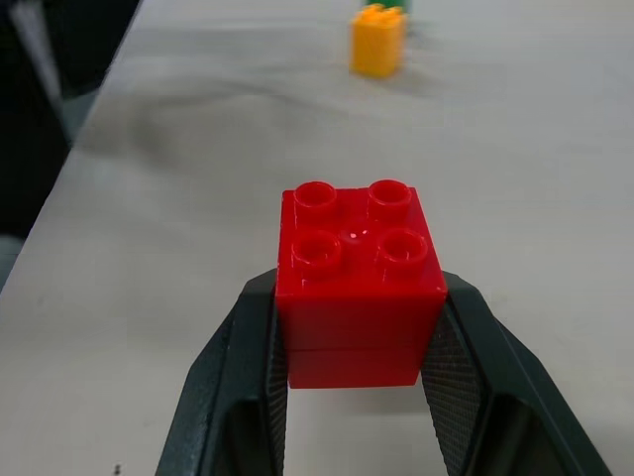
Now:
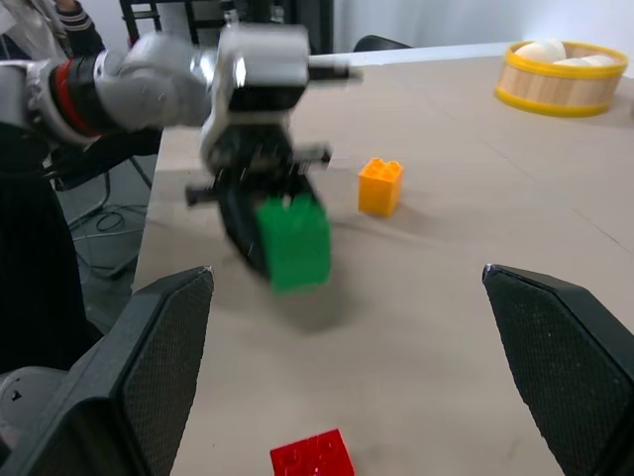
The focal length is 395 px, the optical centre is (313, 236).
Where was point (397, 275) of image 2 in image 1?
[383, 134]
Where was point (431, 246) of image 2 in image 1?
[430, 110]
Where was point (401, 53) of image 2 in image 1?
out of view
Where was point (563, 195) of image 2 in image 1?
[606, 69]
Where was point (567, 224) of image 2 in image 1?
[605, 97]
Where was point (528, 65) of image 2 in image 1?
out of view
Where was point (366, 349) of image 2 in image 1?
hidden
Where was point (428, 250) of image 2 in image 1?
[426, 113]
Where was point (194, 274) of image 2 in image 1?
on the gripper
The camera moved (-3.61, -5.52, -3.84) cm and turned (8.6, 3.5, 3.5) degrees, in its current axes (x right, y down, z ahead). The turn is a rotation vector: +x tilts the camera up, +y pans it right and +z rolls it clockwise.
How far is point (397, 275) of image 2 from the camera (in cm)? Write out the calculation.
Same point in image 1: (383, 134)
Lens distortion: small
Corrected for the turn = (383, 134) rotated by (-8.6, -3.5, -3.5) degrees = (352, 193)
Disparity in y = 193 - 275 = -82 px
Pixels from centre = 193 - 236 = -43 px
Depth = (focal length * move down - pixels from centre * move ahead) / disparity = (395 * (-5.52) - (-43) * (-3.84)) / (-82) = (-2180.4 - 165.12) / (-82) = -2345.52 / (-82) = 28.6 cm
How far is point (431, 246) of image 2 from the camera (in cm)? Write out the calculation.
Same point in image 1: (430, 110)
Lens distortion: small
Corrected for the turn = (430, 110) rotated by (-8.6, -3.5, -3.5) degrees = (395, 168)
Disparity in y = 168 - 246 = -78 px
Pixels from centre = 168 - 236 = -68 px
Depth = (focal length * move down - pixels from centre * move ahead) / disparity = (395 * (-5.52) - (-68) * (-3.84)) / (-78) = (-2180.4 - 261.12) / (-78) = -2441.52 / (-78) = 31.3 cm
